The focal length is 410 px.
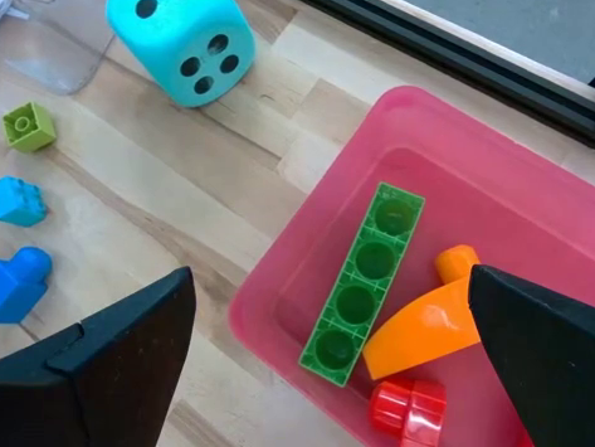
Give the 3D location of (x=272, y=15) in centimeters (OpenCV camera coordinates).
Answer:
(-2.2, -18.2, 35.6)

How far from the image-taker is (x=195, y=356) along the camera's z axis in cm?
30.3

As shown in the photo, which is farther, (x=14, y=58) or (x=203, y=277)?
(x=14, y=58)

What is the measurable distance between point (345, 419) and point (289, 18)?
319mm

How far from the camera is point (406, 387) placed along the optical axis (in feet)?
0.758

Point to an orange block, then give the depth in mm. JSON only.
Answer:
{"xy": [425, 330], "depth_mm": 244}

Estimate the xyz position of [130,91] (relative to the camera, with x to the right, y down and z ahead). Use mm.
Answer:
(-149, -118, 365)

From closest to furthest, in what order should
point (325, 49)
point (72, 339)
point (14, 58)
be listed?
point (72, 339) → point (325, 49) → point (14, 58)

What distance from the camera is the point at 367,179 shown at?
0.310m

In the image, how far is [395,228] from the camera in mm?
265

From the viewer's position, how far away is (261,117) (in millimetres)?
337

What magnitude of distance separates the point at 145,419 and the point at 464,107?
307mm

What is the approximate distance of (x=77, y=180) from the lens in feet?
1.160

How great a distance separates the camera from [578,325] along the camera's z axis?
2.77 inches

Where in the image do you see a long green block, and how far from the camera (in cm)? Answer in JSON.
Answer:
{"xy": [362, 280], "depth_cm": 25.6}

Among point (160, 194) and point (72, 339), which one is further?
point (160, 194)

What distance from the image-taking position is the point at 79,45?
386mm

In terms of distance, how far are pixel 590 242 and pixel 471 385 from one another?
12.7 centimetres
